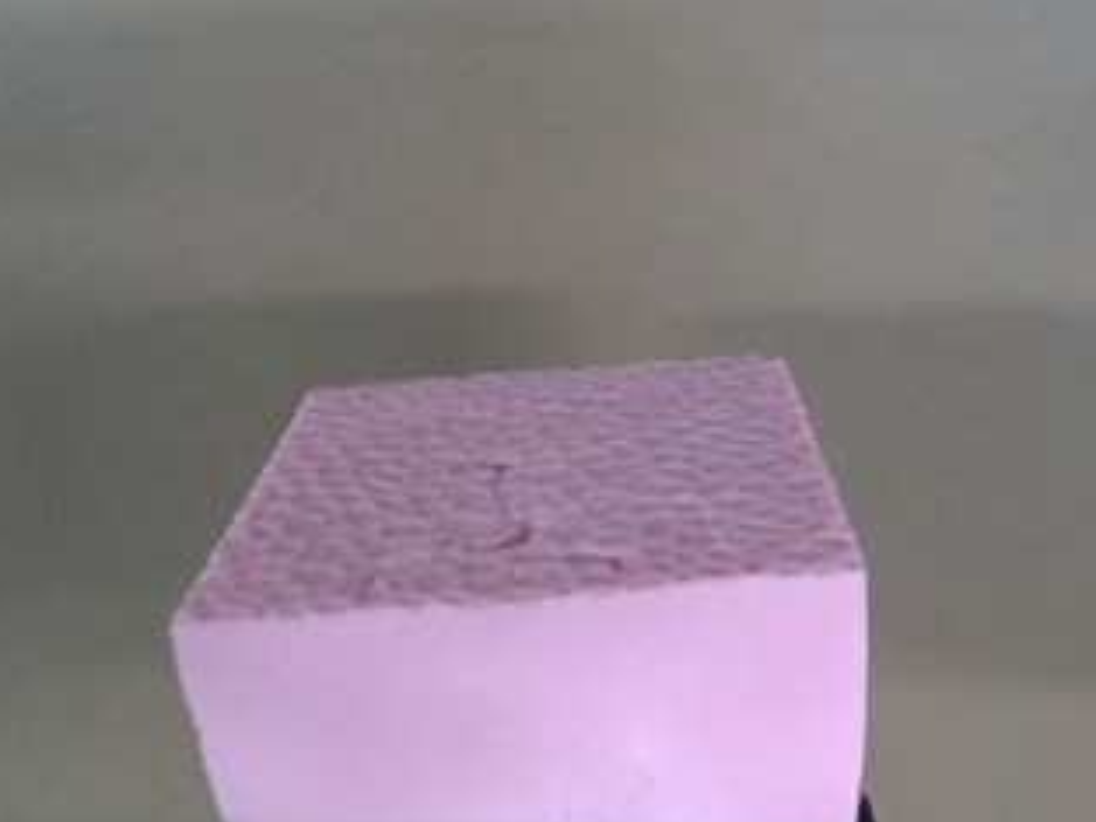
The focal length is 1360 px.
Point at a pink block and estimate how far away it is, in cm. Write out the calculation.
Location: (519, 638)
Opposite edges: (214, 790), (862, 727)
Span in pixels = sqrt((862 - 214)**2 + (790 - 727)**2) = 651 px
Physical span ~ 5.9 cm
Depth = focal length * physical span / span in pixels = 1360 * 5.9 / 651 = 12.3 cm
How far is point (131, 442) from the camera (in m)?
0.256
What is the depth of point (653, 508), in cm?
13.1
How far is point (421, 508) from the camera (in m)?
0.134
